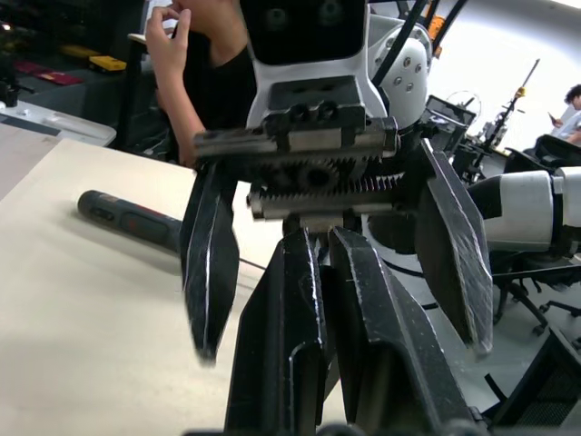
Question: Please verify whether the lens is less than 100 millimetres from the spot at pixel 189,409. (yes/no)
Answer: no

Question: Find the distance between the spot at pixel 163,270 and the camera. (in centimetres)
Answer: 40.9 centimetres

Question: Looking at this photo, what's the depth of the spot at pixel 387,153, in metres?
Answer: 0.121 metres

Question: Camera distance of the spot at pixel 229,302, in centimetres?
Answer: 10.1 centimetres

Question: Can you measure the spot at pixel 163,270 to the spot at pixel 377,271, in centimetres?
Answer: 37.9 centimetres

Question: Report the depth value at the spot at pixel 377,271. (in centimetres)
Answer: 7.0 centimetres

